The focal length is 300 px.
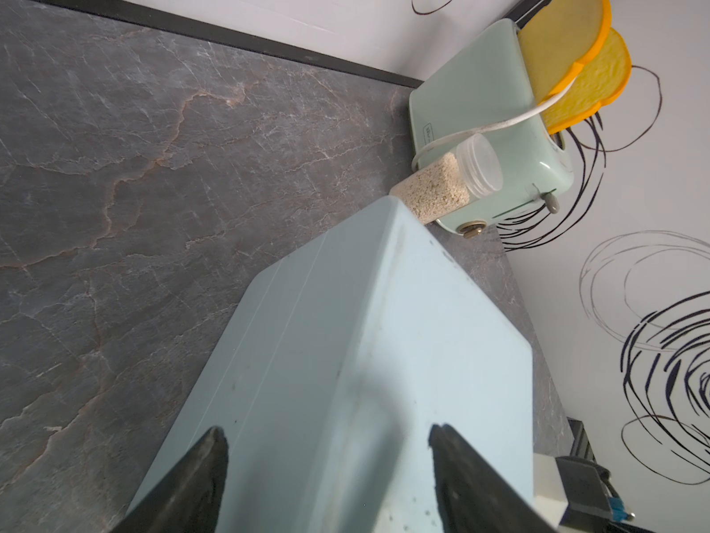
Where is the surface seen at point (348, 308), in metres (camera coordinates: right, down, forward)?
(-0.003, 0.015, 0.110)

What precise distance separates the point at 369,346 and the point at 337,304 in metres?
0.024

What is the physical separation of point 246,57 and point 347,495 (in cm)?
36.7

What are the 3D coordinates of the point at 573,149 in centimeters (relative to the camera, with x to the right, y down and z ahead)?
(39.9, -20.1, 59.1)

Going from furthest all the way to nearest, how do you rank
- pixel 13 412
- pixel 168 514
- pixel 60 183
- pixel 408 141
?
pixel 408 141, pixel 60 183, pixel 13 412, pixel 168 514

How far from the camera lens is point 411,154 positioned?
486 mm

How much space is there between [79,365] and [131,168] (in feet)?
0.433

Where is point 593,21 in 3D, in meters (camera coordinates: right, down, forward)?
(0.239, -0.232, 0.327)

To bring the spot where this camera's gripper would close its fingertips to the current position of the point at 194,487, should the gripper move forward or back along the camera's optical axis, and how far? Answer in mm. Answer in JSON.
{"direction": "back", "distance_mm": 26}

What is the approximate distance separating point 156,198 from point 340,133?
0.785 feet

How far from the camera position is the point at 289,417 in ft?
0.322

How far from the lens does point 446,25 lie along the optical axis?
538 millimetres

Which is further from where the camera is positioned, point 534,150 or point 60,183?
point 534,150

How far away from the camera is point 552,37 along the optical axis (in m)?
0.362

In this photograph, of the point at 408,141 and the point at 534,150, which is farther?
the point at 408,141

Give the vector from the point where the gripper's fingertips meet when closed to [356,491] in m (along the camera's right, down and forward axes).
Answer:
(0.009, 0.008, -0.011)

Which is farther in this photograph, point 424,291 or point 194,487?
point 424,291

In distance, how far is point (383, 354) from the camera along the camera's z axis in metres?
0.103

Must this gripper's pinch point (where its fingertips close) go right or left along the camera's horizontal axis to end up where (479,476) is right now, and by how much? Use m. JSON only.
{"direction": "right", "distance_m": 0.037}

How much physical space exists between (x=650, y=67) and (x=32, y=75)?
76.7 centimetres

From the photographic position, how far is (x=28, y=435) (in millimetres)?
144

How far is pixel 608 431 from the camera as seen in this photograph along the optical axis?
0.647m

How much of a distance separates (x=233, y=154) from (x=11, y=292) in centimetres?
18.1

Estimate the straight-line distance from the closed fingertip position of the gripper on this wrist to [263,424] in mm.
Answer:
29

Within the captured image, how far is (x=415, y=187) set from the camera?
1.249ft

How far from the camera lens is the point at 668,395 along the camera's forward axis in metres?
0.577

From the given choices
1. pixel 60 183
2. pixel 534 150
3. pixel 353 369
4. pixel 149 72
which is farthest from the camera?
pixel 534 150
